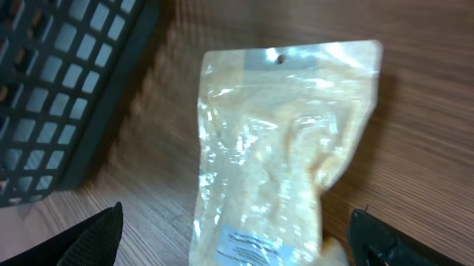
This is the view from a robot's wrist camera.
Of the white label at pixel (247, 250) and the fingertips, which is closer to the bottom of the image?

The white label at pixel (247, 250).

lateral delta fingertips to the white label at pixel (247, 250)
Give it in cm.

right: 1.0

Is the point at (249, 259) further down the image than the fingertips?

Yes.

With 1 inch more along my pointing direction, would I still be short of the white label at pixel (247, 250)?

Yes.

